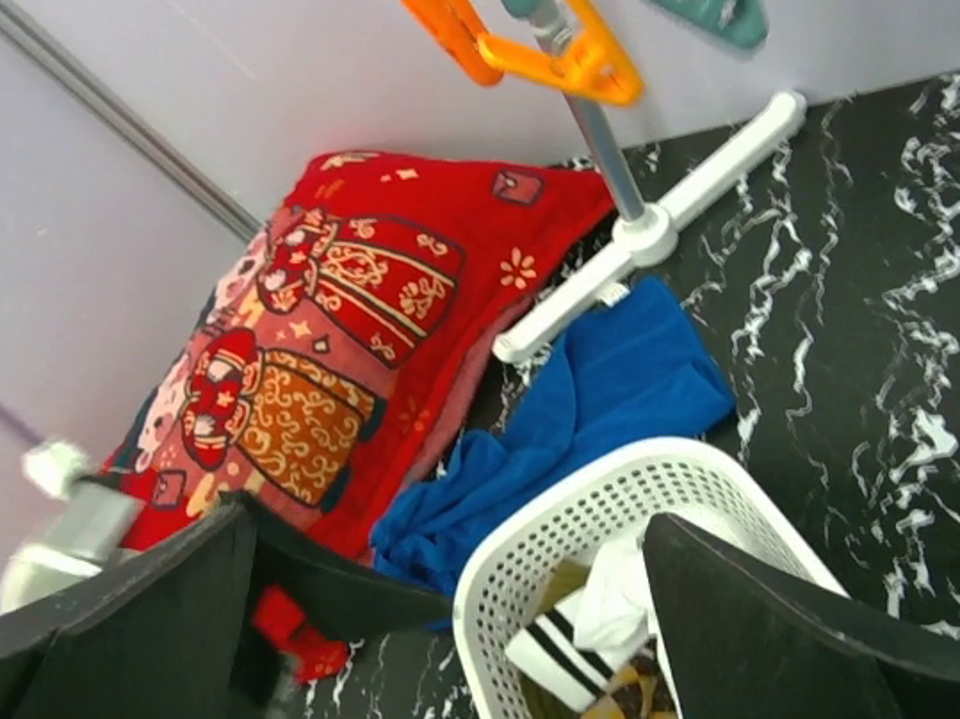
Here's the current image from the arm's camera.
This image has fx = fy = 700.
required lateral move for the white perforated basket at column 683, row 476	right
